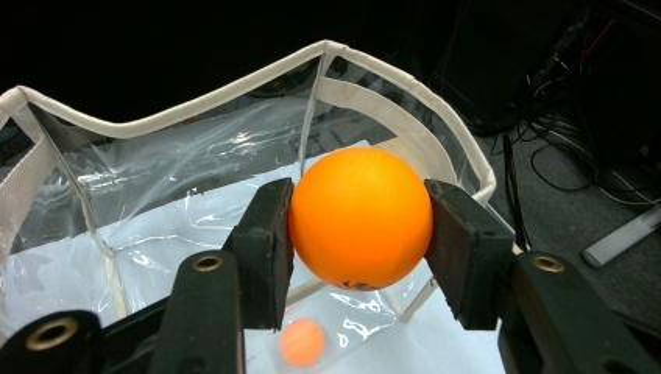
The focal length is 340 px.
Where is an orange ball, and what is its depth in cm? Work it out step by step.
Position in the image: (301, 338)
Edge pixels: (281, 342), (323, 342)
Size in pixels = 323 − 281 = 42 px
Real size ≈ 4.0 cm
Depth = focal length × real size ÷ size in pixels = 340 × 4.0 ÷ 42 = 32.4 cm
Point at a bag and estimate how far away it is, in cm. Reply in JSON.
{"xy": [127, 194], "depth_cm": 31.4}
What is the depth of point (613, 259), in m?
1.215
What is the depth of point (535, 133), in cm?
162.0
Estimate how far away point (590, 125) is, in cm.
153.4
